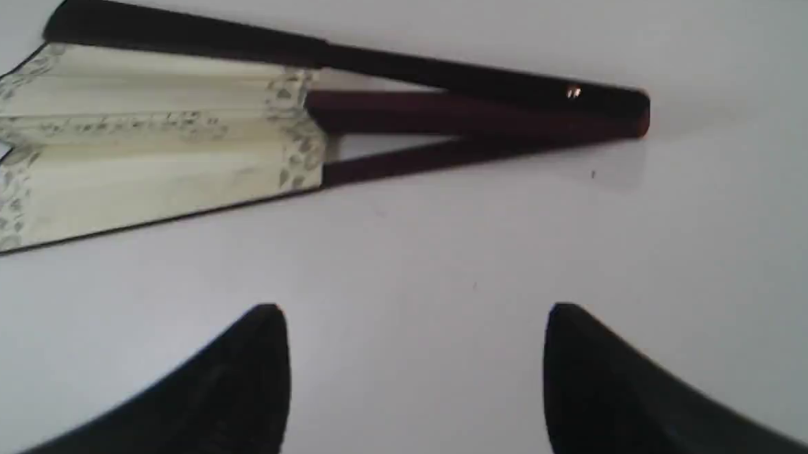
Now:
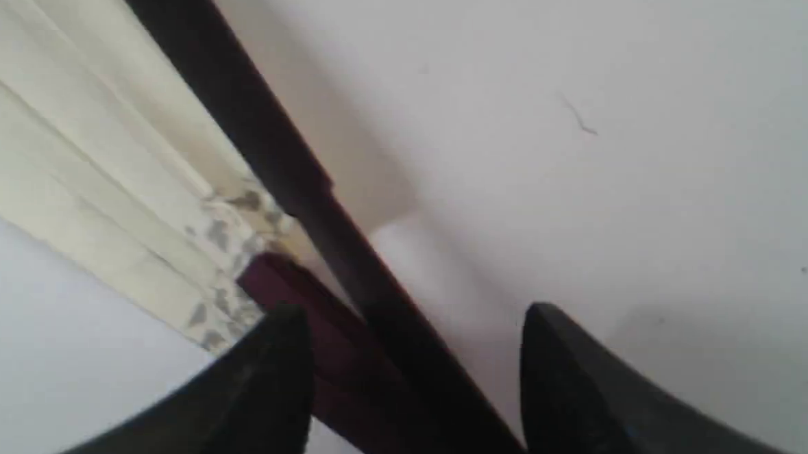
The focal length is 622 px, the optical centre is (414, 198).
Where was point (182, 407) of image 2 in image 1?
on the gripper
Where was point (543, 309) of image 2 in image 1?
on the gripper
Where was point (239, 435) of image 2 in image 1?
on the gripper
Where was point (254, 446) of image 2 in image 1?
on the gripper
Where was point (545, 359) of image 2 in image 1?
on the gripper
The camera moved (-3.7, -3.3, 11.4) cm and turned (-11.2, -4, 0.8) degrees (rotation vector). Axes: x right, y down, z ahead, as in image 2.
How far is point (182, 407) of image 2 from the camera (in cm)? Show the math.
In image 1: it moves with the camera, so can't triangulate
Depth ≈ 7.8 cm
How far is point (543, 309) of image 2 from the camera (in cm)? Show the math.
In image 1: it moves with the camera, so can't triangulate
Depth ≈ 11.2 cm
